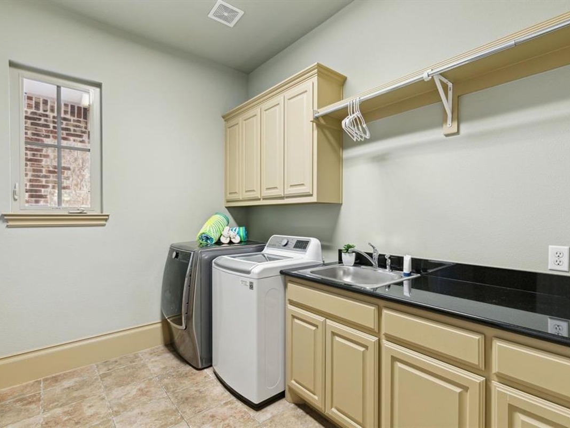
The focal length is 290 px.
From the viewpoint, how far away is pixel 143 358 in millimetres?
2606

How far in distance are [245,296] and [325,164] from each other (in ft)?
3.62

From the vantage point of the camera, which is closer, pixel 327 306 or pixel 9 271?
pixel 327 306

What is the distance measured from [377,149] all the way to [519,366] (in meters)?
1.49

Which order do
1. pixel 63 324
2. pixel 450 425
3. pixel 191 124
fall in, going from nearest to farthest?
pixel 450 425 < pixel 63 324 < pixel 191 124

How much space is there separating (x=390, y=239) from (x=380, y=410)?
1002 mm

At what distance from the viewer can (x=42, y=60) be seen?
92.2 inches

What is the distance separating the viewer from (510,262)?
142cm

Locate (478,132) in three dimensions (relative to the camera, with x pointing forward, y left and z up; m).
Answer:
(1.54, -1.05, 0.44)

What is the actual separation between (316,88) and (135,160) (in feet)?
5.81

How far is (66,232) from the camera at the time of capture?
244cm

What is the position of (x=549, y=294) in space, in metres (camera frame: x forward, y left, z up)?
(1.27, -1.21, -0.37)

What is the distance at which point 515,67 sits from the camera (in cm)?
139

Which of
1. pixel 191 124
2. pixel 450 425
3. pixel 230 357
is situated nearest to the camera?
pixel 450 425

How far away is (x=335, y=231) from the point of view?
7.78 feet

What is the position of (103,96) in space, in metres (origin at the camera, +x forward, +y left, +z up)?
(2.59, 1.55, 1.01)

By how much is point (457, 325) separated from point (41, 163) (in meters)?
3.00

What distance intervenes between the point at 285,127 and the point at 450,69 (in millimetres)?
1280

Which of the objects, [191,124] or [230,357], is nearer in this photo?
[230,357]

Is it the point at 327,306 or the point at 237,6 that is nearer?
the point at 327,306

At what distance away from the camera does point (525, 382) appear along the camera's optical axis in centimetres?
91

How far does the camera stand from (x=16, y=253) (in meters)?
2.26

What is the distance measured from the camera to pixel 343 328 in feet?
5.04
